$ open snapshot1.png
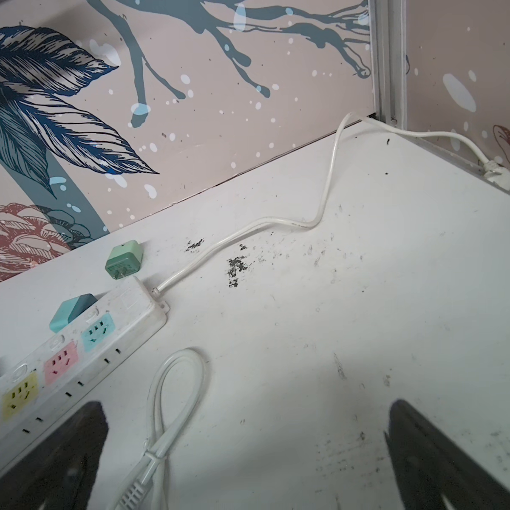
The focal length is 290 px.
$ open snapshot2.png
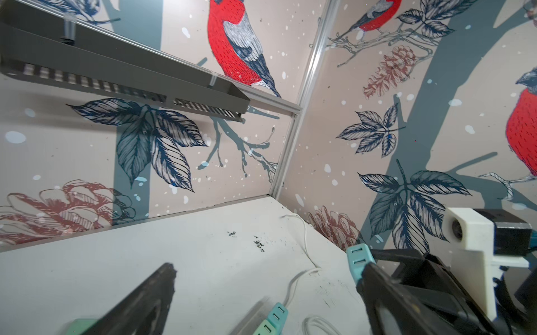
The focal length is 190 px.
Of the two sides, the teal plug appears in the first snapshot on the left.
